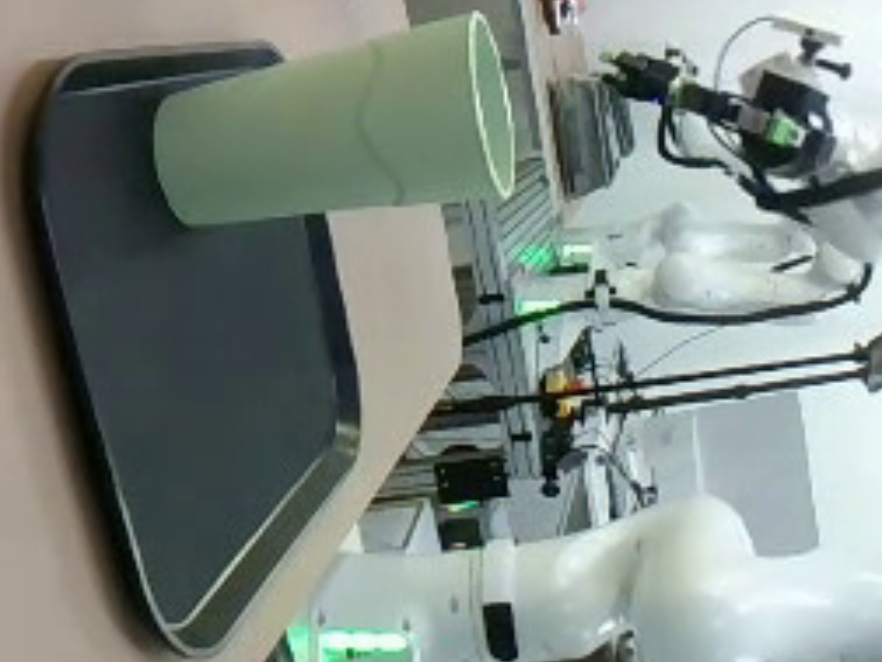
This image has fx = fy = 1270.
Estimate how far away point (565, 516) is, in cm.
269.1
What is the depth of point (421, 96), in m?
0.530
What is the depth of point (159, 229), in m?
0.563
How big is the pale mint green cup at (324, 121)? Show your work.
Real size ≈ 16.8 cm
Endpoints: (156, 137), (508, 104)
Size in pixels = √((508 - 156)² + (137 - 104)²) = 354 px
